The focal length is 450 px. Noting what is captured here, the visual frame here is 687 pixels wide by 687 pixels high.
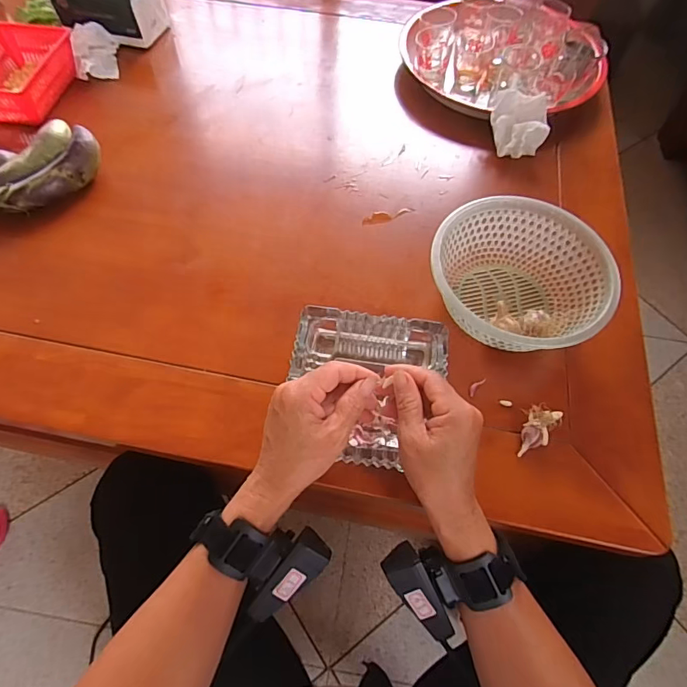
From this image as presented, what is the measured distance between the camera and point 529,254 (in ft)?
1.718

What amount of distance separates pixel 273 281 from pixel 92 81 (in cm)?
46.5

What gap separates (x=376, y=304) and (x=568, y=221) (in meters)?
0.219

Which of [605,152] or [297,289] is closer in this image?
[297,289]

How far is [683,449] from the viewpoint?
103.2 centimetres

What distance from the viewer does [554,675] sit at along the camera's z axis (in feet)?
1.032

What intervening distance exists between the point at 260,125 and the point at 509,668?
0.673 m

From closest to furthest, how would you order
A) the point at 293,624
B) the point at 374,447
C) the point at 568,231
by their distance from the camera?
the point at 374,447, the point at 568,231, the point at 293,624

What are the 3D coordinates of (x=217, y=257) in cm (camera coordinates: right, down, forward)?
(-14.5, -9.9, 52.4)

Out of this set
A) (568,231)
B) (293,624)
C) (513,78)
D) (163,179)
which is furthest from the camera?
(293,624)

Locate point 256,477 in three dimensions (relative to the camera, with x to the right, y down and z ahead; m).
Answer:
(-0.065, 0.100, 0.338)

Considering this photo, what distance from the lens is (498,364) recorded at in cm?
47.6

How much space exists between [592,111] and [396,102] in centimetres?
29.3

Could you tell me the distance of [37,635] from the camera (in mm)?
799

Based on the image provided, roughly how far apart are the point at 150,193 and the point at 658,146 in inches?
64.59

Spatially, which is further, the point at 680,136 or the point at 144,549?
the point at 680,136

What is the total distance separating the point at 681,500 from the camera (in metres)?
0.981

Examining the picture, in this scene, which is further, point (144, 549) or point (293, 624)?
point (293, 624)

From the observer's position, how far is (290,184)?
0.591 metres

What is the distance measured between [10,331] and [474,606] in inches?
19.81

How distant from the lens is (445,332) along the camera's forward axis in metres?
0.450

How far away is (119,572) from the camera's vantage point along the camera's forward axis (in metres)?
0.494

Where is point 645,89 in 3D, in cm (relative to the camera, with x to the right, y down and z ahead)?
(98.7, -83.3, 148.5)
